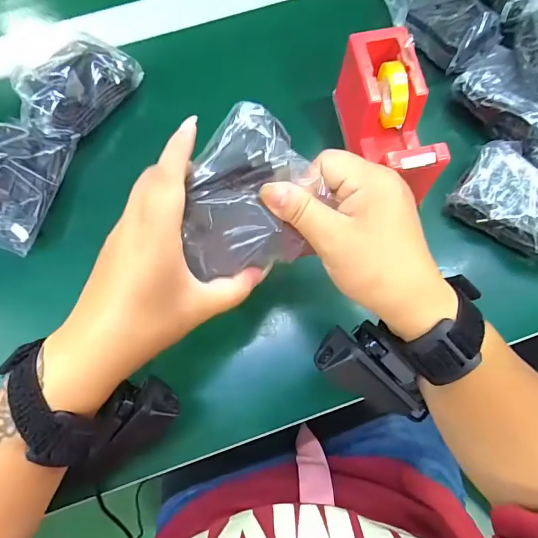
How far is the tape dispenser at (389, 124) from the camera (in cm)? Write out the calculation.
Edge pixels: (360, 32), (417, 204)
Actual span ≈ 15.2 cm
Span in pixels = √((417 − 360)² + (204 − 32)²) = 181 px
Focal length ≈ 420 px
Distance from the camera = focal length × actual span ÷ span in pixels = 420 × 15.2 ÷ 181 = 35.3 cm
